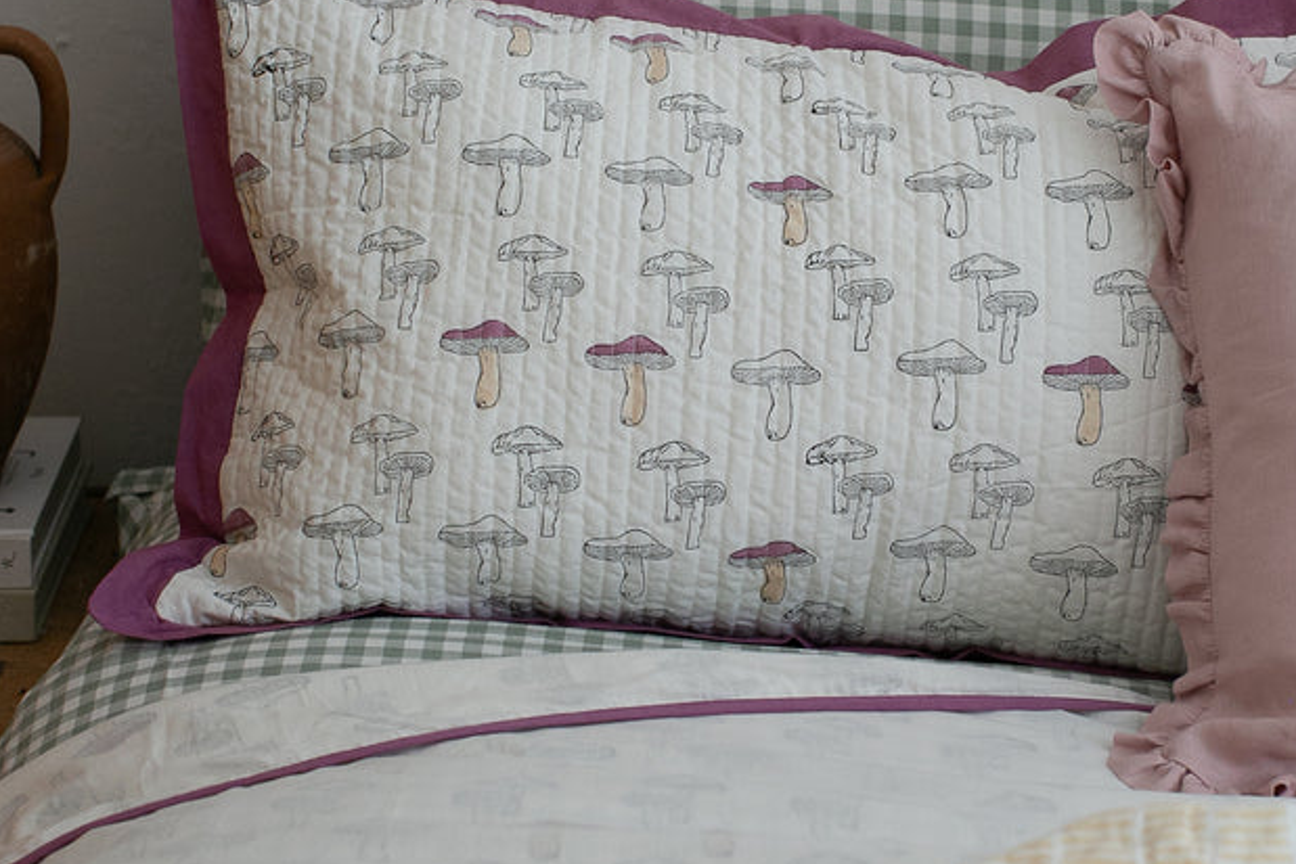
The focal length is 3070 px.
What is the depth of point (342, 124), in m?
1.674
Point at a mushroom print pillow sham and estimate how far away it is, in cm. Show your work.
Location: (662, 302)
Edge pixels: (212, 260), (1177, 377)
Span in the image = √((1177 − 212)² + (377 − 260)²) = 972 px
Physical span ≈ 52.8 cm
Distance = focal length × physical span ÷ span in the image = 3070 × 52.8 ÷ 972 = 166.8 cm
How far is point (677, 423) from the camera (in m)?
1.651
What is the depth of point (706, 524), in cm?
166.4
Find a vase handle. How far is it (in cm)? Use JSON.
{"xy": [40, 76], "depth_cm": 184.4}
